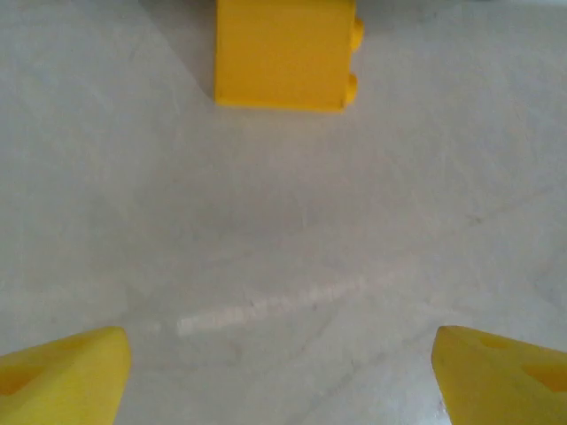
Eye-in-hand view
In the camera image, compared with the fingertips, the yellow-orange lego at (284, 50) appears higher.
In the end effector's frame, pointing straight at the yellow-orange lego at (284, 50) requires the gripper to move up.
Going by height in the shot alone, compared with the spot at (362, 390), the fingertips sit higher.
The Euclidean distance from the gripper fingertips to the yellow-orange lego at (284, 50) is 80 millimetres.
